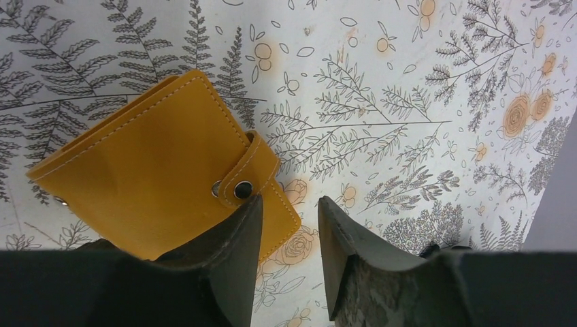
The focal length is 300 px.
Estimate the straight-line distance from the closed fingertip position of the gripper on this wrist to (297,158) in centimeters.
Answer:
3.6

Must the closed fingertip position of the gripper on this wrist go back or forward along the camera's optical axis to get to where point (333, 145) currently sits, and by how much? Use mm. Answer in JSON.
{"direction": "forward", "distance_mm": 37}

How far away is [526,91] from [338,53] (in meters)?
0.211

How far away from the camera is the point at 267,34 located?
147mm

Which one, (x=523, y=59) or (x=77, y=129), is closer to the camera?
(x=77, y=129)

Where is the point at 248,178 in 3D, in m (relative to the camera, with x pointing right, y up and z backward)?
(-0.021, -0.006, -0.144)

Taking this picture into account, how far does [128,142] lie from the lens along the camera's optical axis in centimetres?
11.8

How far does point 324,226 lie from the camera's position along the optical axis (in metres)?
0.122

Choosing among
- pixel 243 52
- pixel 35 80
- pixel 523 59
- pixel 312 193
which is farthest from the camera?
pixel 523 59

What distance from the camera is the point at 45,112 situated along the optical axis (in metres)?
0.117

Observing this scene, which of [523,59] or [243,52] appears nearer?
[243,52]

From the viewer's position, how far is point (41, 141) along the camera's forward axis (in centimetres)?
11.9

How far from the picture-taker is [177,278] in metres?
0.045

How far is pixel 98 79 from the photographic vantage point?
121 millimetres

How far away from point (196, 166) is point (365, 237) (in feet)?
0.266

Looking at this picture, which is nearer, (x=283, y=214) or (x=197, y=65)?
(x=197, y=65)

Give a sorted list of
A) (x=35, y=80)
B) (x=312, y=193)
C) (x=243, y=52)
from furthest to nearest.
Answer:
(x=312, y=193) > (x=243, y=52) > (x=35, y=80)

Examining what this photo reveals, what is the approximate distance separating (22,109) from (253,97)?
9.5 centimetres

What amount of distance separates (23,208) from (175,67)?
0.088 metres

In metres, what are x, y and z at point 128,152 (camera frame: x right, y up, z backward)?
(-0.066, 0.006, -0.119)

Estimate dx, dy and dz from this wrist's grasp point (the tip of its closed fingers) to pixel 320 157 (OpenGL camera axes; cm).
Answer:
(1.9, 2.4, -3.5)

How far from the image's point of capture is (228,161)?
0.140 metres

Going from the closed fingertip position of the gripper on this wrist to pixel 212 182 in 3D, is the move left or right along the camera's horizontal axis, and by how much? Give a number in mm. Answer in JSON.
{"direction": "left", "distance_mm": 36}

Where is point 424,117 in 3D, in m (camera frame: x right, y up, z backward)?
(0.098, 0.036, -0.215)

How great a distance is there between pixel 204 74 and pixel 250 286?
0.097 metres

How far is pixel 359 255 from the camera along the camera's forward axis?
0.245 feet

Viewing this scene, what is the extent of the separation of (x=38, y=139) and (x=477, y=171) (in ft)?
1.028
